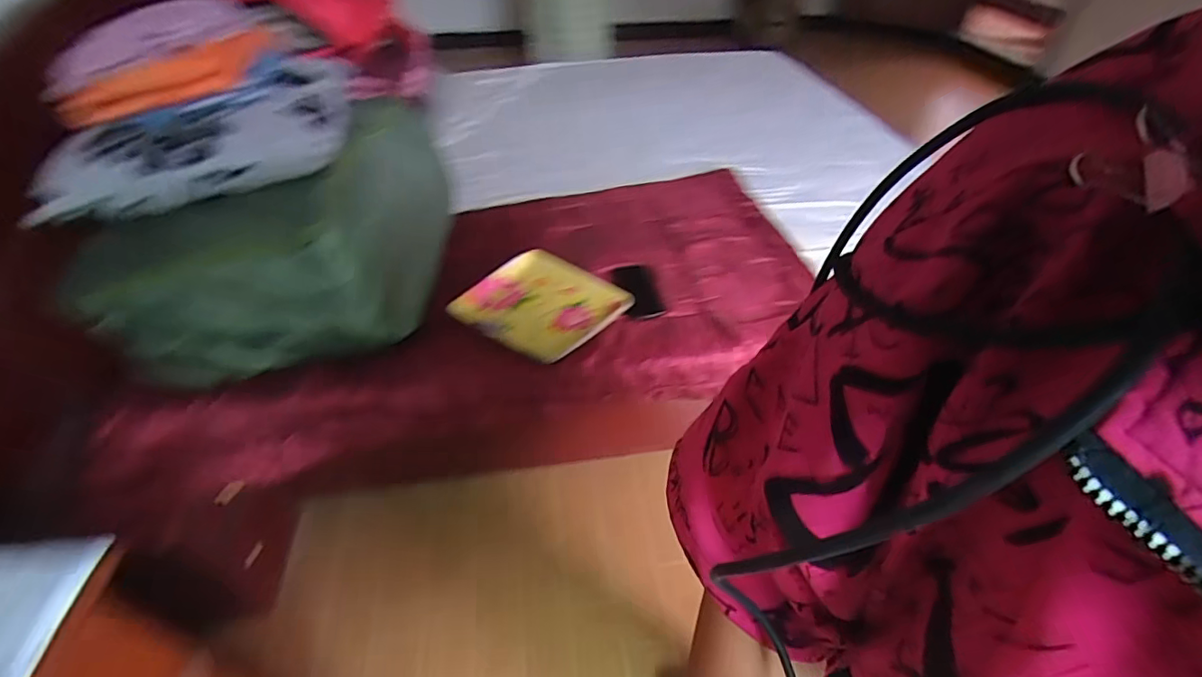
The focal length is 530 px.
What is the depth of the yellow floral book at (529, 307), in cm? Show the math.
Opposite edges: (447, 311), (633, 298)
Real size ≈ 39.0 cm
Size in pixels = √((633 − 447)² + (311 − 298)²) = 186 px
Distance = focal length × real size ÷ size in pixels = 530 × 39.0 ÷ 186 = 111.1 cm
